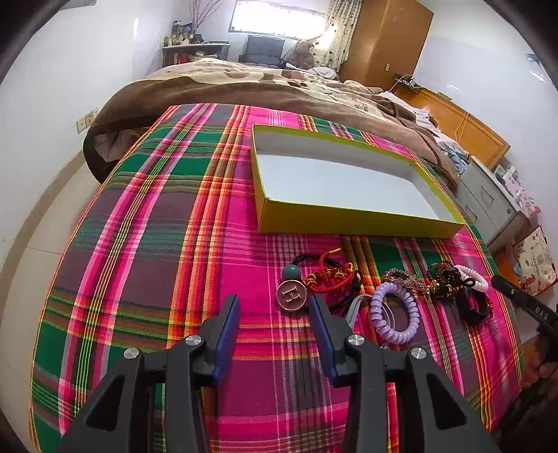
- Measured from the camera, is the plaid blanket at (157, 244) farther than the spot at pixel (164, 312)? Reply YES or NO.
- YES
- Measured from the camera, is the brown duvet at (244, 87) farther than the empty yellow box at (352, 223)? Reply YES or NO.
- YES
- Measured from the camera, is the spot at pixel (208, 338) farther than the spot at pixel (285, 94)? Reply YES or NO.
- NO
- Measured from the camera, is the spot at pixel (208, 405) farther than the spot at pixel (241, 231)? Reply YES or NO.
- NO
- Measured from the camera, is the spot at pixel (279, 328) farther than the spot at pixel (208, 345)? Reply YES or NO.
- YES
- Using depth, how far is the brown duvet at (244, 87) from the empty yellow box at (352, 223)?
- 74.4 centimetres
